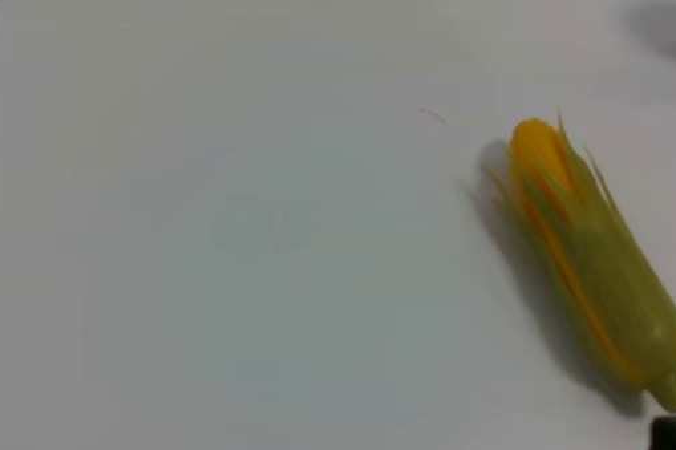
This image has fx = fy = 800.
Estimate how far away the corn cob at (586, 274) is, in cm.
41.7
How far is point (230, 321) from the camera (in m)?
0.447
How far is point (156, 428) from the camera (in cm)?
40.5
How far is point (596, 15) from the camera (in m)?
0.629
